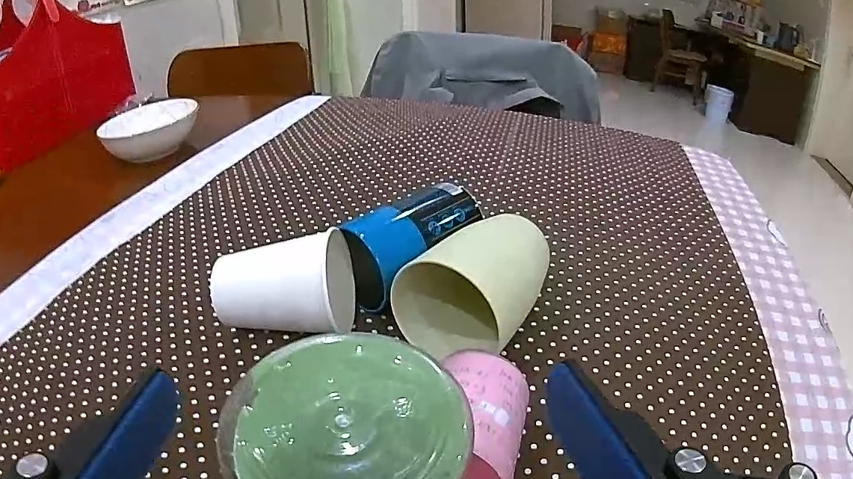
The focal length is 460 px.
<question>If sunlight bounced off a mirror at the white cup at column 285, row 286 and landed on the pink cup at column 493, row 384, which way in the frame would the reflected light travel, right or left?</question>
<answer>Right.</answer>
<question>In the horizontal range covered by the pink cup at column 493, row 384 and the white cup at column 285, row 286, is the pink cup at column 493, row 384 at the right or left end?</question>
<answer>Right.</answer>
